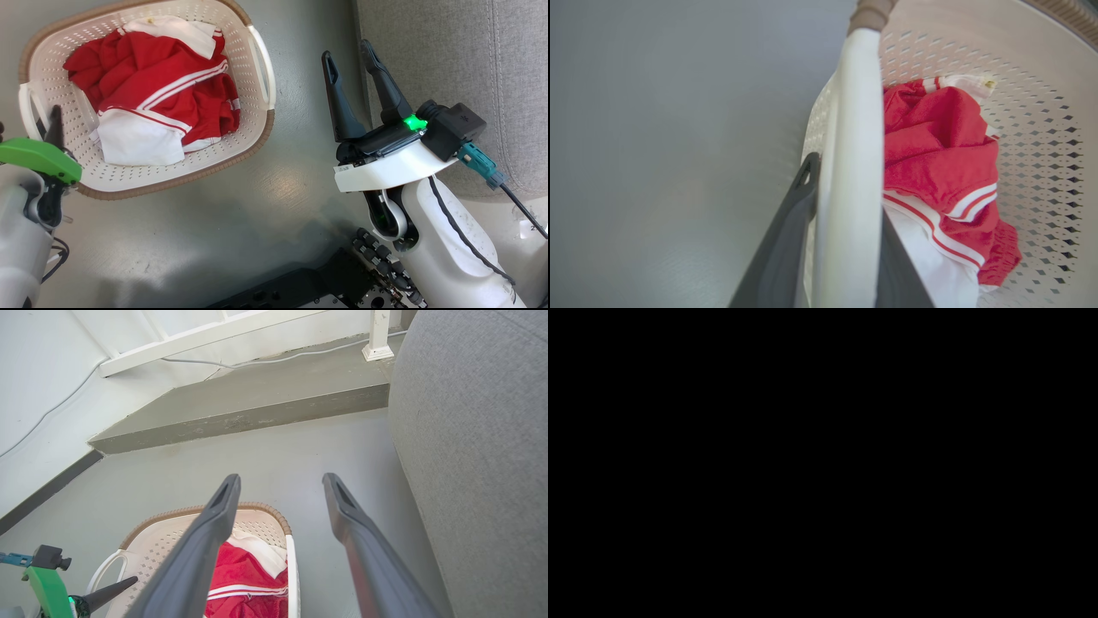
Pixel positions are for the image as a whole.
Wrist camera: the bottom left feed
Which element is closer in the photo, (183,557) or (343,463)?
(183,557)

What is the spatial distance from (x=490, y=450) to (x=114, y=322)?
0.92 meters

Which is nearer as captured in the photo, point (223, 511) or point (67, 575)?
point (223, 511)

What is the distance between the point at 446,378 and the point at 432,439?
61 mm

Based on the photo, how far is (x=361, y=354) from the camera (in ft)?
1.99

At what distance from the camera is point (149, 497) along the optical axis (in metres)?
0.59

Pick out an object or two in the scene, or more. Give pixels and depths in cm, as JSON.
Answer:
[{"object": "low step", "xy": [256, 399], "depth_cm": 61.1}]

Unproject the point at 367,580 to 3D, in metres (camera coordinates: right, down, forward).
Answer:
(0.028, 0.034, 0.060)

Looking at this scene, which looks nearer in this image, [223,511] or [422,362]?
[223,511]

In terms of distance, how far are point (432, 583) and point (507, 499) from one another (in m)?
0.23

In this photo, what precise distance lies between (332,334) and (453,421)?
0.68 metres

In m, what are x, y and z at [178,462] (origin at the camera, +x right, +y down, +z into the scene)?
(-0.295, -0.002, 0.648)

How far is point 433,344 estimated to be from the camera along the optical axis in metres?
0.22

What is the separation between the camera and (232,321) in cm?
53.0

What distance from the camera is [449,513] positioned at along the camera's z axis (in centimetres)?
20.0

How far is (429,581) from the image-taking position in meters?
0.30

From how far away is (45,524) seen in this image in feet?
2.13

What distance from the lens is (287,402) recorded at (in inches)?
22.11
